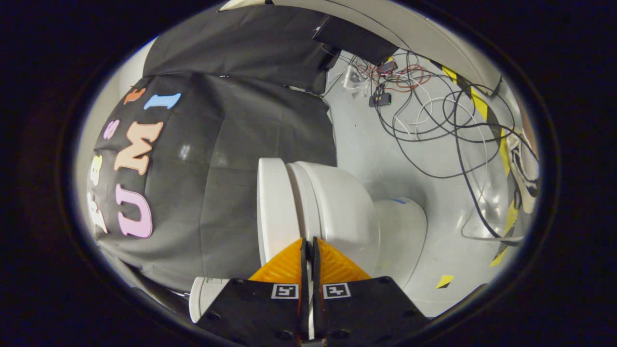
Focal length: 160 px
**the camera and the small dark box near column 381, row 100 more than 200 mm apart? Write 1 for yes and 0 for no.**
1

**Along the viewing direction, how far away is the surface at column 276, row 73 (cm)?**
80.1 cm or so.

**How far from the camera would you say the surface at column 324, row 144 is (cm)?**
That's 86.6 cm.

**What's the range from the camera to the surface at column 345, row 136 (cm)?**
It's about 75.9 cm away.

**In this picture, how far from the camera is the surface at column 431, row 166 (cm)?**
Looks like 33.6 cm.

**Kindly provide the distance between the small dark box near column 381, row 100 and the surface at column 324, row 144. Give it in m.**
Roughly 0.446 m.

